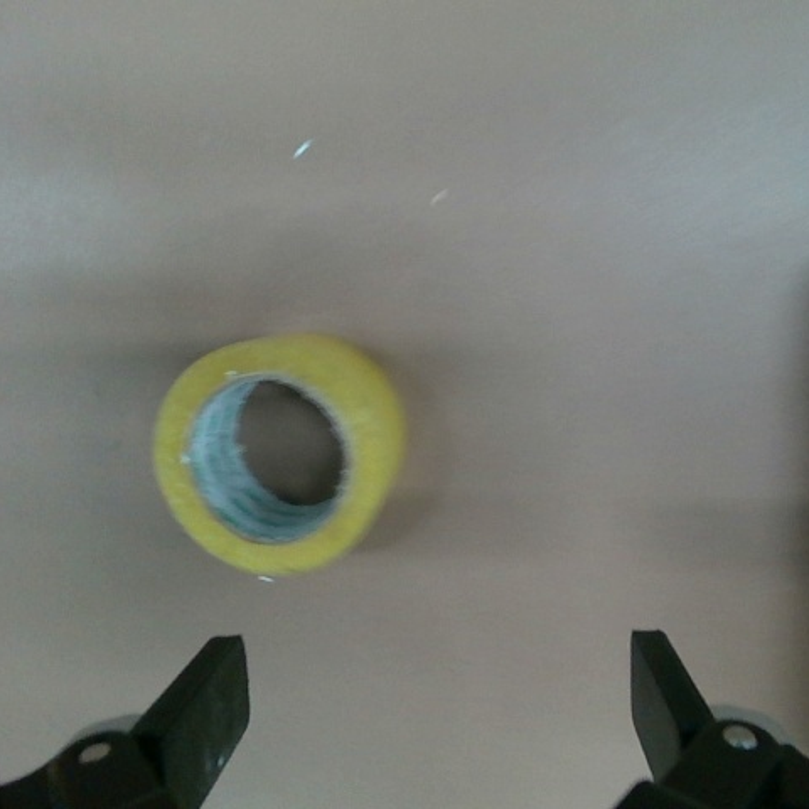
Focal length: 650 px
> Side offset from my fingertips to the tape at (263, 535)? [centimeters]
9.0 cm left
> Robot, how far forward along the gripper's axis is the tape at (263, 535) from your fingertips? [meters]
0.138 m
